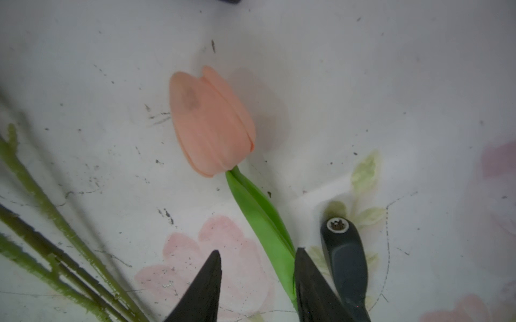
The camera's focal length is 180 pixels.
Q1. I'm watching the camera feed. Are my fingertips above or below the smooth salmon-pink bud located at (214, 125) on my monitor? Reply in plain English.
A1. In the shot, the fingertips are below the smooth salmon-pink bud located at (214, 125).

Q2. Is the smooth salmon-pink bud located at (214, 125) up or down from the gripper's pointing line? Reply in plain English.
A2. To aim directly at the smooth salmon-pink bud located at (214, 125), the end effector must shift, in its own frame, up.

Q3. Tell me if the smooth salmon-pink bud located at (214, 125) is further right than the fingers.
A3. no

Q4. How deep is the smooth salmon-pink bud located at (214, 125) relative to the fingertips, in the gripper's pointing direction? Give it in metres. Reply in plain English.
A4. Along where the gripper points, the separation between its tips and the smooth salmon-pink bud located at (214, 125) is 0.008 m.

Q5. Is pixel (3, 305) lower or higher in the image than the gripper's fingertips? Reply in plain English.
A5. In the image, pixel (3, 305) appears lower than the gripper's fingertips.

